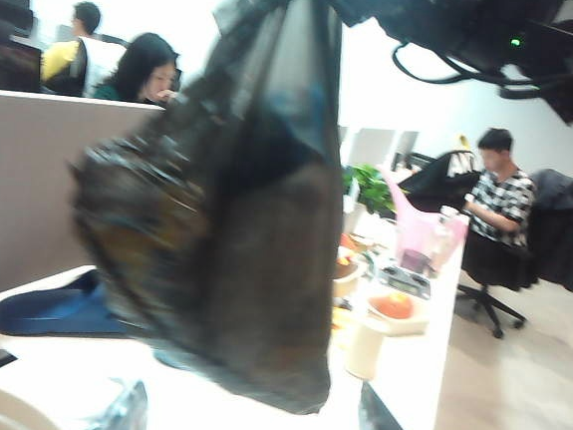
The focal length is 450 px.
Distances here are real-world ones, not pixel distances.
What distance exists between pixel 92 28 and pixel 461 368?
3513mm

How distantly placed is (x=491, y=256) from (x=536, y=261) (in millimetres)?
278

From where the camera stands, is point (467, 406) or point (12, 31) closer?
point (467, 406)

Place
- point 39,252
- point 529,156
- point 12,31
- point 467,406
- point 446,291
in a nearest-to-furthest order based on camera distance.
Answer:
1. point 39,252
2. point 446,291
3. point 467,406
4. point 12,31
5. point 529,156

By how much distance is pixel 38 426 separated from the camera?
25.8cm

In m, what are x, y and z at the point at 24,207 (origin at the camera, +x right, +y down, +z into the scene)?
(-0.409, -0.012, 0.718)

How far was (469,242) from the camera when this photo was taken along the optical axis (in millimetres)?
3208

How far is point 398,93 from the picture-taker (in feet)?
15.165

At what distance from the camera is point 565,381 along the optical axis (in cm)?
262.1

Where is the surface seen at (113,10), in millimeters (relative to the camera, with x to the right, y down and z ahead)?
(-1776, -2095, 4716)

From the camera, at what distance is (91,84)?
1917 millimetres

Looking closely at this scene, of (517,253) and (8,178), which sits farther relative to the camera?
(517,253)

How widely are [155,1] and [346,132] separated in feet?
11.628

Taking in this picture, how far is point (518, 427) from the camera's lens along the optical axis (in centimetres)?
207.9

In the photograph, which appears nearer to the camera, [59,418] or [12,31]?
[59,418]

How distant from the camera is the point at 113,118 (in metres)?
0.814

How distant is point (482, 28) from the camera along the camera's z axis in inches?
14.27

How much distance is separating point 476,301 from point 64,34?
418.0 cm

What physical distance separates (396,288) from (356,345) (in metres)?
0.389

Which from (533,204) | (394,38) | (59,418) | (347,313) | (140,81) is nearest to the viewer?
(59,418)

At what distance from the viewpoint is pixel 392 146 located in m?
3.428

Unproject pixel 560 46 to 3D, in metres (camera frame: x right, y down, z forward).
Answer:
(0.207, -0.127, 0.341)

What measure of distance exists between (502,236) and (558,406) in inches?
44.44
